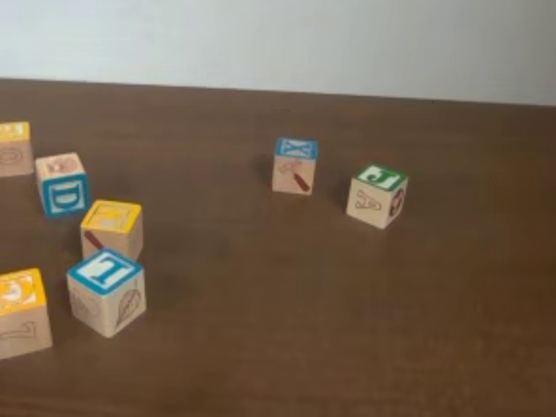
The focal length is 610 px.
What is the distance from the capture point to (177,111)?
574 millimetres

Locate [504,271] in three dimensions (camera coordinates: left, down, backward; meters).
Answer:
(-0.146, 0.040, -0.412)

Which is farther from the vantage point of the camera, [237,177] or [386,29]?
[386,29]

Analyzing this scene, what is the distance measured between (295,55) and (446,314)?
0.339m

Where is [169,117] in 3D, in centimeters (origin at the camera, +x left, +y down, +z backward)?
(10.2, -8.6, -56.5)

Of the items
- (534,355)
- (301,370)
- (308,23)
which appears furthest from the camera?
(308,23)

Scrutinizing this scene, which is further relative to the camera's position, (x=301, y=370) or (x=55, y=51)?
(x=55, y=51)

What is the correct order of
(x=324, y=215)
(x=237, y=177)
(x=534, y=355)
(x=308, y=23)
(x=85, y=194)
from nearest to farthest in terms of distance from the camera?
(x=534, y=355), (x=85, y=194), (x=324, y=215), (x=237, y=177), (x=308, y=23)

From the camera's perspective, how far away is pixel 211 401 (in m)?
0.303

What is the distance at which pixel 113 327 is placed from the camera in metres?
0.327

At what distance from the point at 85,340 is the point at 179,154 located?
0.216 m

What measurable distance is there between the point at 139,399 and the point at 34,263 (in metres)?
0.127

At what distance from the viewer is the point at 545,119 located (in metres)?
0.628

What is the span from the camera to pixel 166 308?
1.153 ft

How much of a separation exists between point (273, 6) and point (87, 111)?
0.208 m

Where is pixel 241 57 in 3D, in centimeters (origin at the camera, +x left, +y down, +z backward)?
(3.8, -15.6, -61.6)

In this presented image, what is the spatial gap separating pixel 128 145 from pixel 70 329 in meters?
0.218

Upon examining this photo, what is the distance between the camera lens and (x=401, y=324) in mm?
361

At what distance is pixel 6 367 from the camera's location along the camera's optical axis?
1.004 feet

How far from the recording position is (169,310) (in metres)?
0.350

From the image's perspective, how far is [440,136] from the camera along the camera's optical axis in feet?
1.887

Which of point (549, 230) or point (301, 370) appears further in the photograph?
point (549, 230)

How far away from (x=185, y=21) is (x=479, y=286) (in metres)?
0.375
